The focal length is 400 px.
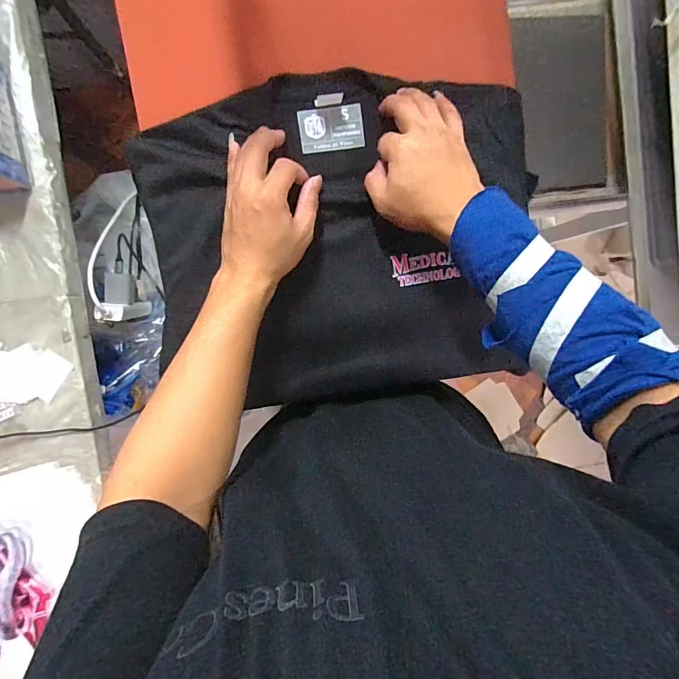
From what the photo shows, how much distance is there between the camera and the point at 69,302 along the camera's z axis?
0.551 meters

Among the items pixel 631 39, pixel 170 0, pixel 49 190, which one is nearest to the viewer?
pixel 170 0

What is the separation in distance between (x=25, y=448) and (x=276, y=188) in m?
0.523

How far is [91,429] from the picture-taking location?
562 millimetres

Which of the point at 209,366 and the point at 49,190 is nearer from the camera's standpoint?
the point at 209,366

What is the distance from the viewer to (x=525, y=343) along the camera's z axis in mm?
326

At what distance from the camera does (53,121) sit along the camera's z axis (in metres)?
0.554

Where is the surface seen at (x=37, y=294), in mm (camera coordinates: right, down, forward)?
(-410, -61, 543)

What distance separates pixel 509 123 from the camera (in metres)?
0.427

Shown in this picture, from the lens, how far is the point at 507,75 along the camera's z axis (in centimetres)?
42.1

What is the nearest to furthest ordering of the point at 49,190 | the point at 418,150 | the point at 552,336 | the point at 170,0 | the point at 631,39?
1. the point at 552,336
2. the point at 418,150
3. the point at 170,0
4. the point at 631,39
5. the point at 49,190

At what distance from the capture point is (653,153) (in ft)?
1.494

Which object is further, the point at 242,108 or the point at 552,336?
the point at 242,108

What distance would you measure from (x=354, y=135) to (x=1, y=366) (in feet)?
1.834

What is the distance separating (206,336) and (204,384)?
0.043 metres

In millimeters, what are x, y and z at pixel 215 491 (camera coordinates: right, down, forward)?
(-99, 121, 320)

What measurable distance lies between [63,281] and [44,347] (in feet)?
0.306

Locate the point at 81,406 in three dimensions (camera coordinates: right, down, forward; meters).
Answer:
(-0.358, 0.093, 0.555)

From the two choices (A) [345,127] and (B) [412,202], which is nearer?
(B) [412,202]

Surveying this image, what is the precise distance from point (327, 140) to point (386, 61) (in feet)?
0.355

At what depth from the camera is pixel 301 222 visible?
14.99 inches

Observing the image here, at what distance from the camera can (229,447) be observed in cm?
34.1

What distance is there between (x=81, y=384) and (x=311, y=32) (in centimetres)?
52.8
